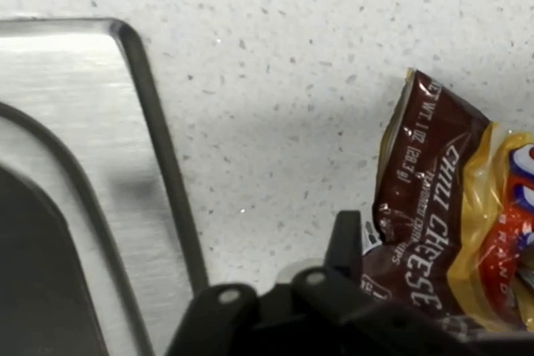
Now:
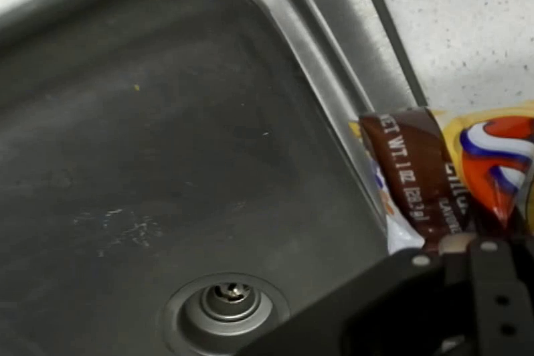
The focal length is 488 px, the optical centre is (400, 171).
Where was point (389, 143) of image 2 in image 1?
moved
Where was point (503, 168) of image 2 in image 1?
moved
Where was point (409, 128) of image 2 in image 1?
moved
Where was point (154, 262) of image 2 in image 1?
out of view
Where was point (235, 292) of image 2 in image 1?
out of view
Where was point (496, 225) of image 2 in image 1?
moved
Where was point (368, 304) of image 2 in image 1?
on the gripper
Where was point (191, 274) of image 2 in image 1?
out of view
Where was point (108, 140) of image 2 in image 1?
out of view
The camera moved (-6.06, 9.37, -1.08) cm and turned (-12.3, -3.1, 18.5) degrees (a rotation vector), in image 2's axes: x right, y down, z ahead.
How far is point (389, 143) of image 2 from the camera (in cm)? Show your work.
In image 1: it moved, so can't triangulate
Depth ≈ 15.6 cm
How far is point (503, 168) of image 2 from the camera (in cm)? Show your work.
In image 1: it moved, so can't triangulate
Depth ≈ 14.6 cm
